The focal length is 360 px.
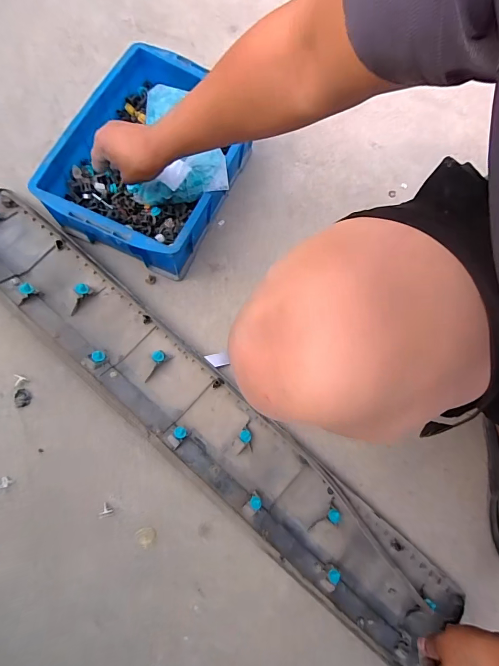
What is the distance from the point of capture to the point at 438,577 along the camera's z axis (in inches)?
20.62

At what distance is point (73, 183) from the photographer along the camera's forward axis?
2.021 feet

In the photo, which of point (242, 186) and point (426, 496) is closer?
point (426, 496)

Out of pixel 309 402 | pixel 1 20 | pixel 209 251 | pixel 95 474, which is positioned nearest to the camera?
pixel 309 402

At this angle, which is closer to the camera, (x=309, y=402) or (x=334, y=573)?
(x=309, y=402)

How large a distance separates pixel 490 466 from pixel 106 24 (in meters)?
1.101

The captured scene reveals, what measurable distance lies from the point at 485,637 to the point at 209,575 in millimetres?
360

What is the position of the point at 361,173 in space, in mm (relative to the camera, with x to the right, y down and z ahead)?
(236, -320, 750)

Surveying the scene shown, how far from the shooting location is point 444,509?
0.577 metres

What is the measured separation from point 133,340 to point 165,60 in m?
0.474

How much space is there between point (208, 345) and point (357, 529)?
37.7cm

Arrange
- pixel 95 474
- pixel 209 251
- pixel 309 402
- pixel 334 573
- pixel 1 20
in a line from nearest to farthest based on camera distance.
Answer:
1. pixel 309 402
2. pixel 334 573
3. pixel 95 474
4. pixel 209 251
5. pixel 1 20

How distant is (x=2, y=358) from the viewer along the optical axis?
59.9 centimetres

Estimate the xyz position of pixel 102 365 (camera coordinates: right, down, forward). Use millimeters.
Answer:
(-222, 57, 577)

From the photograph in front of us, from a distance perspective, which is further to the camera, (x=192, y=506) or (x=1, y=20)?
(x=1, y=20)

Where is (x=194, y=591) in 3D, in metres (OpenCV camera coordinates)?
(-0.077, 0.385, 0.516)

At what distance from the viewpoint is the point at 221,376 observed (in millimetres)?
585

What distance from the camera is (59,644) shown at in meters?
0.497

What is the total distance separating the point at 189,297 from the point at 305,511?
1.323 ft

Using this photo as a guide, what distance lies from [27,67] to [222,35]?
1.262 ft

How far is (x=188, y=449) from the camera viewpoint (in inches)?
21.58

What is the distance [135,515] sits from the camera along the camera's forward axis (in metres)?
0.543

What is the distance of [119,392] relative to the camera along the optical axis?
568 millimetres
